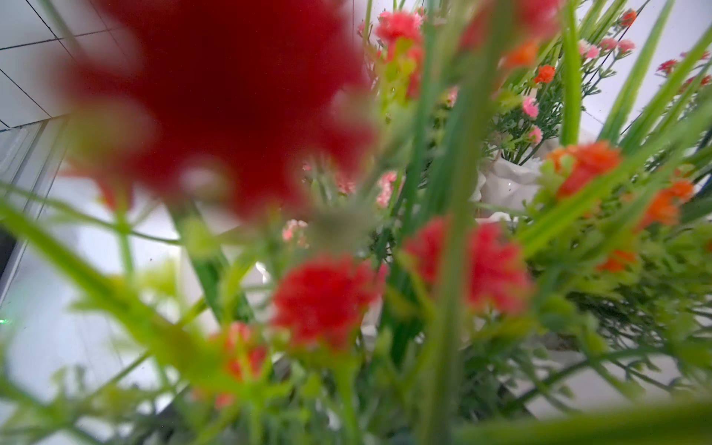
The distance between the lens and the spot at (65, 339) is 20.5 centimetres.
In this image, the depth of the spot at (81, 117) is roughly 3.8 centimetres.
Looking through the camera, the spot at (92, 320) is about 21.3 centimetres away.
From the viewpoint of this photo, the spot at (52, 174) is 31.7 centimetres away.
The camera depth at the spot at (233, 408) is 6.1 centimetres.
